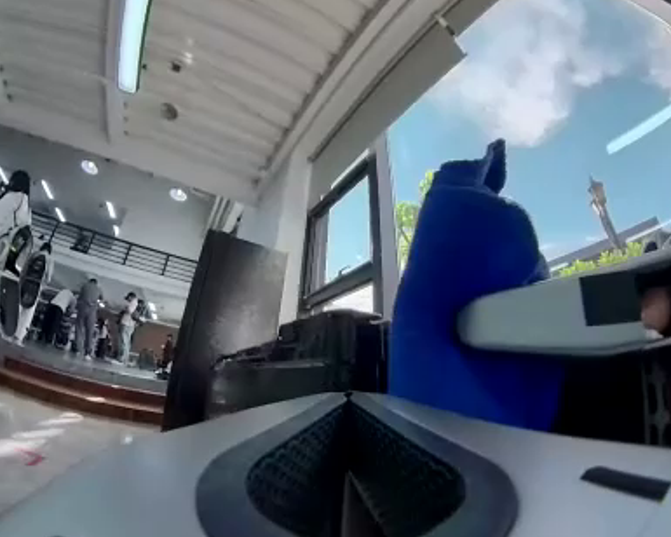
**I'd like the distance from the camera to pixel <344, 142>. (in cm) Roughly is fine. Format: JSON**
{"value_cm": 209}

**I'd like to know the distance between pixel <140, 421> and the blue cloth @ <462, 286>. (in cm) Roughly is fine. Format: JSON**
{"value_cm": 234}

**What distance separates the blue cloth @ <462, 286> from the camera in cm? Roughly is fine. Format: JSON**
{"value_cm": 12}

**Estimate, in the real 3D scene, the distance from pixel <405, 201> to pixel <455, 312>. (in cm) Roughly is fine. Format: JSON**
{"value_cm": 150}

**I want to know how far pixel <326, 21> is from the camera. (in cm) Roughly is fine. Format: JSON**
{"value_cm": 164}

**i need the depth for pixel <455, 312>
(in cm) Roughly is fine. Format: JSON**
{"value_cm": 12}

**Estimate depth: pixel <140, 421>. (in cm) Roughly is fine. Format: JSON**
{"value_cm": 153}

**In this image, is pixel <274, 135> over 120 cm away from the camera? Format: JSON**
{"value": true}

